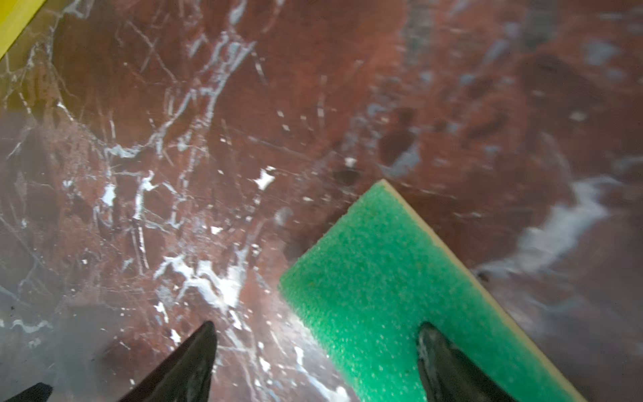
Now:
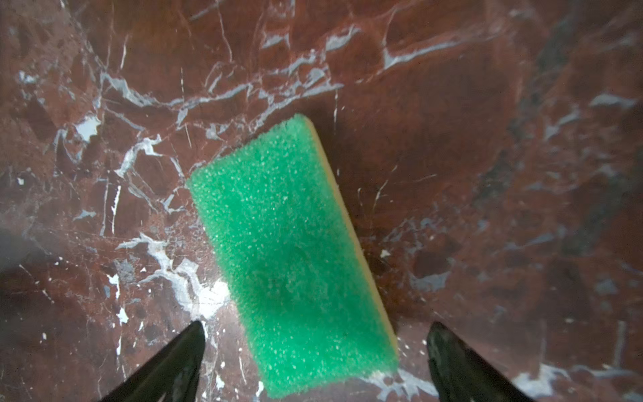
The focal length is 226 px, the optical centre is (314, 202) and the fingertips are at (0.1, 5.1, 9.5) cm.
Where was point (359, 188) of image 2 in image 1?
[301, 116]
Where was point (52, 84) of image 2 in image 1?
[81, 177]
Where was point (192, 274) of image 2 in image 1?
[209, 271]
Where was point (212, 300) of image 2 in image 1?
[233, 287]
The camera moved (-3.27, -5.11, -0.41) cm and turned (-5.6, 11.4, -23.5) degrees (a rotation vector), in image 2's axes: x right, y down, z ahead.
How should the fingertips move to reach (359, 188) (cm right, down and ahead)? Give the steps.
Match in image 1: (301, 116)
Lens distortion: small
Without the rotation = (301, 116) rotated by (5.6, -11.4, 23.5) degrees = (297, 81)
Disparity in y = 81 - 188 = -107 px
Pixels from centre = 81 - 202 = -121 px
Depth = (focal length * move down - pixels from centre * move ahead) / disparity = (226 * (-5.11) - (-121) * (-0.41)) / (-107) = (-1154.86 - 49.61) / (-107) = -1204.47 / (-107) = 11.3 cm
Right of the camera = (x - centre x) * depth / focal length = (359 - 314) * 11.3 / 226 = 2.3 cm
Down from the camera = (y - centre y) * depth / focal length = (188 - 202) * 11.3 / 226 = -0.7 cm
Offset = (right, down, depth) - fingertips = (2.3, -0.7, 11.3) - (0.1, 5.1, 9.5) = (2.2, -5.8, 1.8) cm
Between the fingers? no
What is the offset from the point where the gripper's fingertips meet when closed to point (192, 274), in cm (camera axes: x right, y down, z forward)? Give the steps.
Match in image 1: (209, 271)
Lens distortion: small
Without the rotation = (209, 271) rotated by (5.6, -11.4, 23.5) degrees = (134, 193)
Disparity in y = 193 - 274 = -81 px
Pixels from centre = 193 - 202 = -9 px
Depth = (focal length * move down - pixels from centre * move ahead) / disparity = (226 * (-5.11) - (-9) * (-0.41)) / (-81) = (-1154.86 - 3.69) / (-81) = -1158.55 / (-81) = 14.3 cm
Right of the camera ~ -7.7 cm
Down from the camera ~ 4.2 cm
Offset = (right, down, depth) - fingertips = (-7.7, 4.2, 14.3) - (0.1, 5.1, 9.5) = (-7.8, -0.9, 4.8) cm
Between the fingers? no
